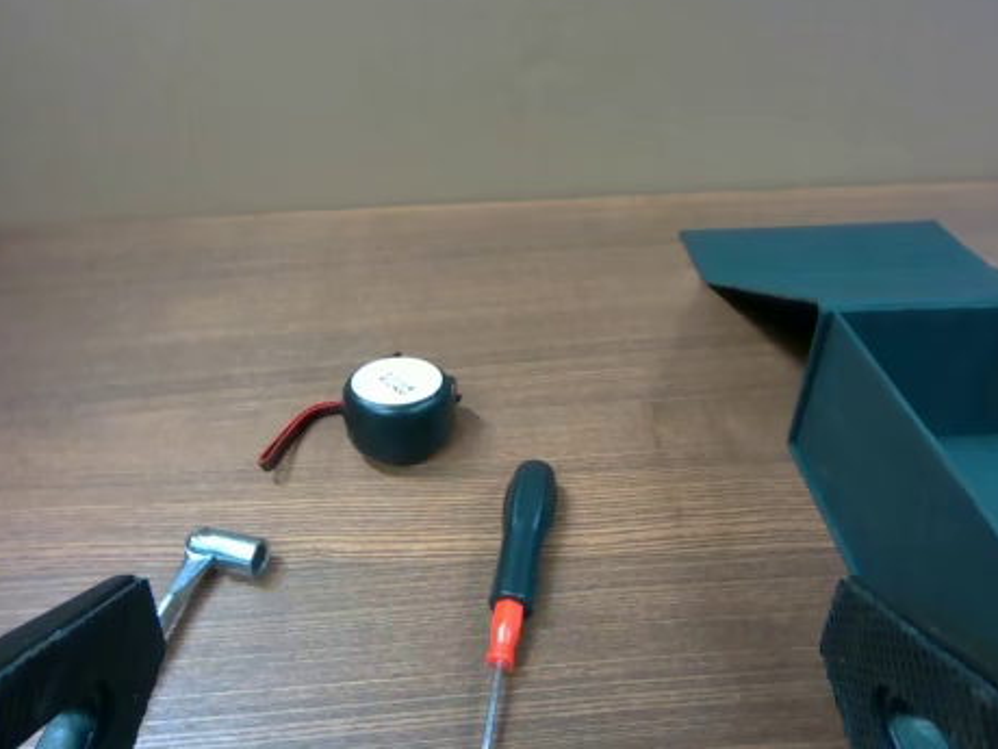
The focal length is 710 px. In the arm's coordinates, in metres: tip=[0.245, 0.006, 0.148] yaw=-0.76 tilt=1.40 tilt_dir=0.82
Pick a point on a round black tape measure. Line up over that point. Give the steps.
Round black tape measure: at (398, 409)
Going straight down, the gripper lands: below the picture
Offset right in the picture ≈ -0.052 m
Offset up in the picture ≈ 0.196 m
Picture right, in the arm's axes = (cos(yaw), sin(yaw)) = (cos(-0.76), sin(-0.76)) = (0.725, -0.689)
Picture up, in the arm's axes = (-sin(yaw), cos(yaw)) = (0.689, 0.725)
Move = offset right * picture right + offset up * picture up = -0.052 * (0.725, -0.689) + 0.196 * (0.689, 0.725) = (0.097, 0.178) m
New position = tip + move = (0.245, 0.006) + (0.097, 0.178) = (0.342, 0.184) m
Distance to move = sqrt(0.097^2 + 0.178^2) = 0.203 m
Lined up to begin with (within 0.02 m)? 0.203 >= 0.02, so no
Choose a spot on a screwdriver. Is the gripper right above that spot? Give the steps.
Screwdriver: at (523, 537)
Going straight down, the gripper lands: below the picture
Offset right in the picture ≈ 0.004 m
Offset up in the picture ≈ 0.136 m
Picture right, in the arm's axes = (cos(yaw), sin(yaw)) = (cos(-0.76), sin(-0.76)) = (0.725, -0.689)
Picture up, in the arm's axes = (-sin(yaw), cos(yaw)) = (0.689, 0.725)
Move = offset right * picture right + offset up * picture up = 0.004 * (0.725, -0.689) + 0.136 * (0.689, 0.725) = (0.097, 0.096) m
New position = tip + move = (0.245, 0.006) + (0.097, 0.096) = (0.342, 0.102) m
Distance to move = sqrt(0.097^2 + 0.096^2) = 0.136 m
Lined up (within 0.02 m)? 0.136 >= 0.02, so no
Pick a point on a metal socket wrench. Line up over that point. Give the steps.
Metal socket wrench: at (215, 559)
Going straight down, the gripper lands: below the picture
Offset right in the picture ≈ -0.125 m
Offset up in the picture ≈ 0.133 m
Picture right, in the arm's axes = (cos(yaw), sin(yaw)) = (cos(-0.76), sin(-0.76)) = (0.725, -0.689)
Picture up, in the arm's axes = (-sin(yaw), cos(yaw)) = (0.689, 0.725)
Move = offset right * picture right + offset up * picture up = -0.125 * (0.725, -0.689) + 0.133 * (0.689, 0.725) = (0.001, 0.183) m
New position = tip + move = (0.245, 0.006) + (0.001, 0.183) = (0.246, 0.189) m
Distance to move = sqrt(0.001^2 + 0.183^2) = 0.183 m
Lined up to begin with (within 0.02 m)? 0.183 >= 0.02, so no
